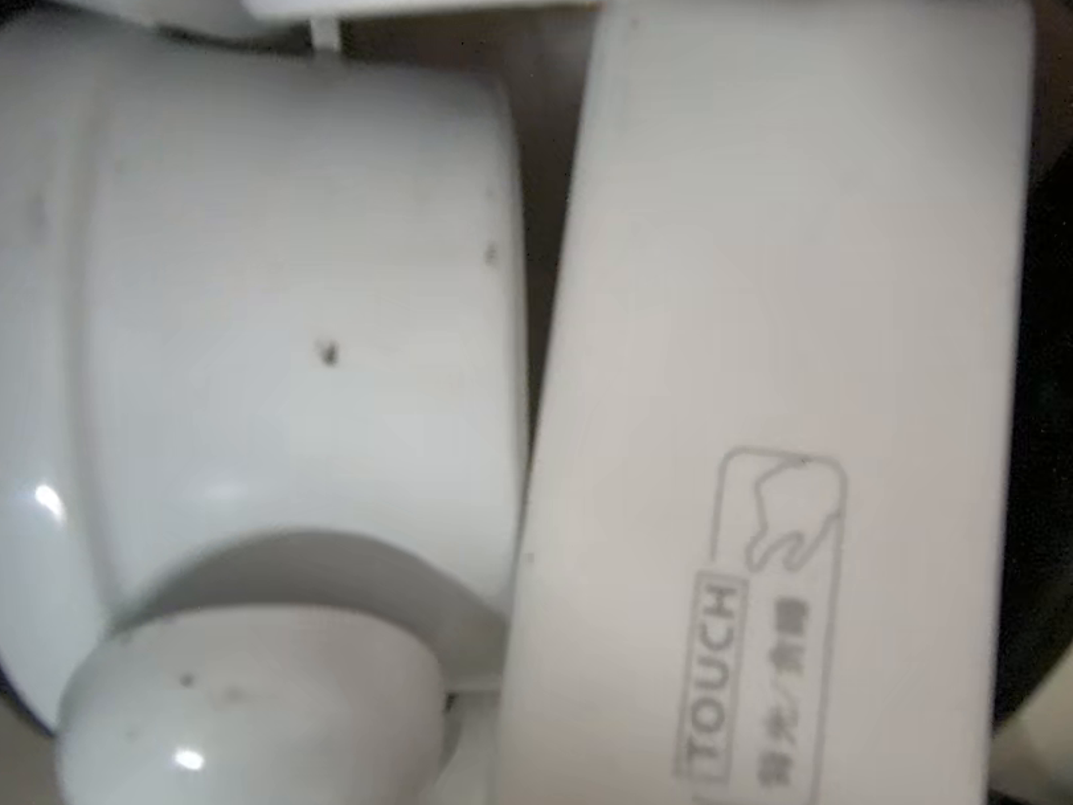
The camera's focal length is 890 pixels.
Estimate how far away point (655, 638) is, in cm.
8.2
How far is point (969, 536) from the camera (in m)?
0.082
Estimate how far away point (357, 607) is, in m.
0.089
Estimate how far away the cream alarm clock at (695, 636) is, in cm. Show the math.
Real size ≈ 4.4 cm
Opposite edges: (510, 623), (991, 658)
Size in pixels = √((991 - 510)² + (658 - 623)²) = 482 px
Distance = focal length · real size / size in pixels = 890 · 4.4 / 482 = 8.1 cm
